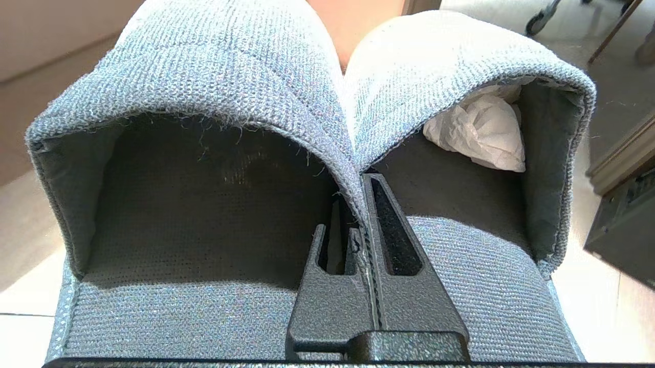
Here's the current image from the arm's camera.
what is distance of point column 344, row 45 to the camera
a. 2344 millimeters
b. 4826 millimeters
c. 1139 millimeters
c
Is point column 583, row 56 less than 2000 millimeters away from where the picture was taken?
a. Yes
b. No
a
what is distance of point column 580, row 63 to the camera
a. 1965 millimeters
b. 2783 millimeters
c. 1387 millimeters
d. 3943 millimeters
c
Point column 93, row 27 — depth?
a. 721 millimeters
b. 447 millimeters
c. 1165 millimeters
c
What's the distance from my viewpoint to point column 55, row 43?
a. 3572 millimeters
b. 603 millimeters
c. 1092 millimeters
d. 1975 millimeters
c
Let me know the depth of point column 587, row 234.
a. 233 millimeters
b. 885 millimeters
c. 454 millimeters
b
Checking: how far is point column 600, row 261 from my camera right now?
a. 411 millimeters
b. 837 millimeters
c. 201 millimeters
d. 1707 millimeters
b
